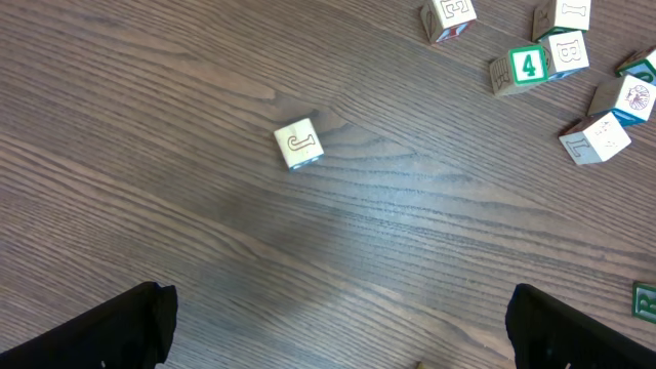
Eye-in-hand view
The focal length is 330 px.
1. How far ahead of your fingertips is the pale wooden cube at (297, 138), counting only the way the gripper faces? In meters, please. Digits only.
0.174
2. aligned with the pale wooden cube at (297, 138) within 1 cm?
no
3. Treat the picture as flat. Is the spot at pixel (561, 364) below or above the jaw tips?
below
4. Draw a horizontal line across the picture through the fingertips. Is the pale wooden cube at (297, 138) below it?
no
